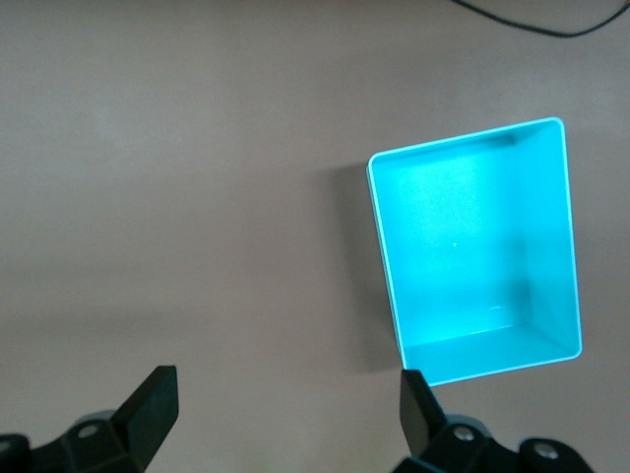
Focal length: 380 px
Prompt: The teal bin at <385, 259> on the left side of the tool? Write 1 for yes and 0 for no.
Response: 0

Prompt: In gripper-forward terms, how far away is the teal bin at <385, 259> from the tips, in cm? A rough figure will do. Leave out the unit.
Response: 35

